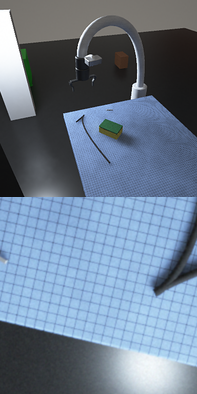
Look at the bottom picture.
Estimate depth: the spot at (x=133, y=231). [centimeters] Estimated at 28 centimeters.
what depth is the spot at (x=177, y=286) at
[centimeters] It's about 28 centimeters away.
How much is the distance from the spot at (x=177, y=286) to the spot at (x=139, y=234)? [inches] Looks like 2 inches.
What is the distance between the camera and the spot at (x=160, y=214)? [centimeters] About 27 centimeters.
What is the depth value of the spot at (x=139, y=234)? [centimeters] 28 centimeters or so.
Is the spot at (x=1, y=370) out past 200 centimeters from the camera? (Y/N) N
